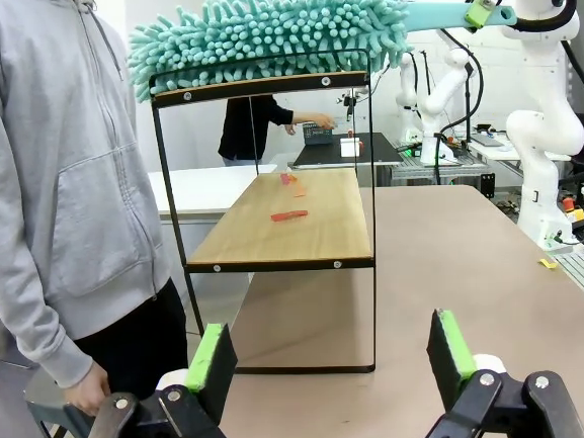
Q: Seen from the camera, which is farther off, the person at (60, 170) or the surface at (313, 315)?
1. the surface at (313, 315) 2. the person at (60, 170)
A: 1.
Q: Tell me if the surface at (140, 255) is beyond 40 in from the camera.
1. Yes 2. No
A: 2.
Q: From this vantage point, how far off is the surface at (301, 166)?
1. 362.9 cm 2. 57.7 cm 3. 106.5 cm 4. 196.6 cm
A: 4.
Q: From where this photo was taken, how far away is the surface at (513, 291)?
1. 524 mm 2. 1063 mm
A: 1.
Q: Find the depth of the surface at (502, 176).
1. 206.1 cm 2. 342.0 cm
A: 2.
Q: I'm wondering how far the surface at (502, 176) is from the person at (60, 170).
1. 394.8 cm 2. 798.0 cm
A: 1.
